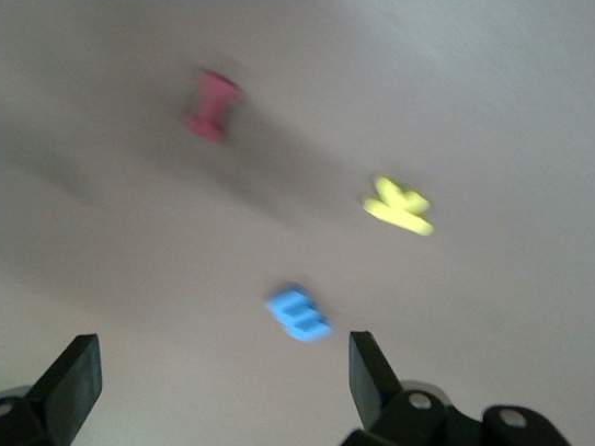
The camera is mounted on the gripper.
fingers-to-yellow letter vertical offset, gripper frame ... Up: 1.6 in
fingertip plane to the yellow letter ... 2.7 in
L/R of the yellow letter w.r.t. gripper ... Right
